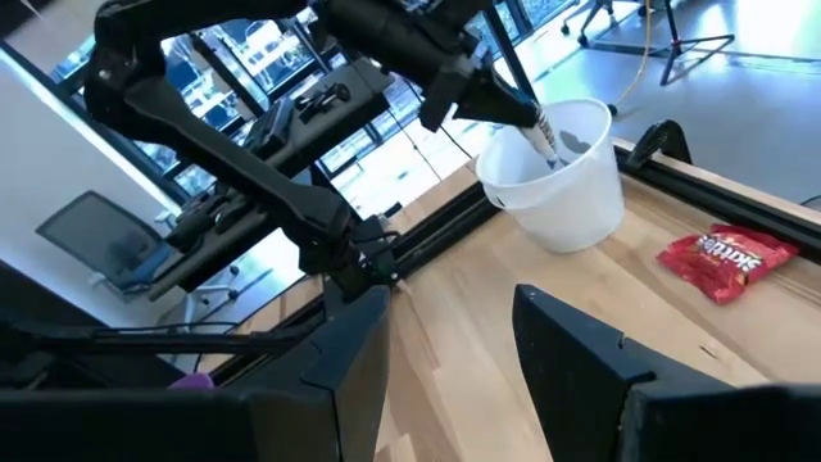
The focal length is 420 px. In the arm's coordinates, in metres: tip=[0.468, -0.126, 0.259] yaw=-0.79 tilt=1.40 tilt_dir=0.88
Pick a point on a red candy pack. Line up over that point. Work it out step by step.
Red candy pack: pixel (722, 261)
Going straight down, the gripper lands: below the picture
Offset right in the picture ≈ 0.140 m
Offset up in the picture ≈ 0.194 m
Picture right, in the arm's axes = (cos(yaw), sin(yaw)) = (cos(-0.79), sin(-0.79)) = (0.704, -0.710)
Picture up, in the arm's axes = (-sin(yaw), cos(yaw)) = (0.710, 0.704)
Move = offset right × picture right + offset up × picture up = 0.140 × (0.704, -0.710) + 0.194 × (0.710, 0.704) = (0.236, 0.037) m
Goal = tip + move = (0.468, -0.126) + (0.236, 0.037) = (0.704, -0.089) m
Distance to move = √(0.236² + 0.037²) = 0.239 m
Lined up before the move (within 0.02 m)? 0.239 ≥ 0.02, so no
